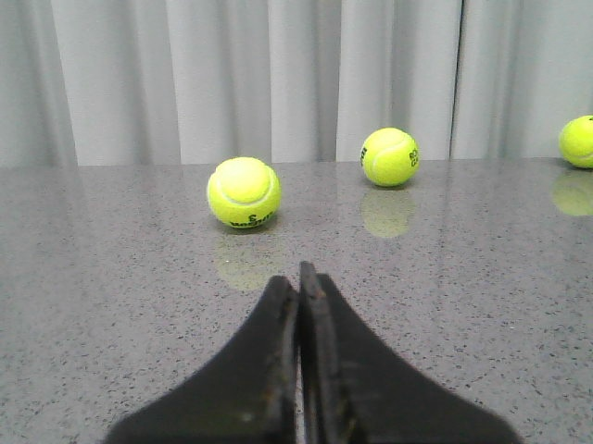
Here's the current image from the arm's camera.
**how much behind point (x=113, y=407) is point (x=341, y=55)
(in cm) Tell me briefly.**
Close to 39.4 centimeters.

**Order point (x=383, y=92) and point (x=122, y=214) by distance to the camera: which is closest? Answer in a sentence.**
That would be point (x=122, y=214).

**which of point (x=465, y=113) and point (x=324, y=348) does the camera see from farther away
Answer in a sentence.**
It would be point (x=465, y=113).

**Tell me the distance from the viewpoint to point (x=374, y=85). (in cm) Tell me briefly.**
Maybe 63.9 centimeters.

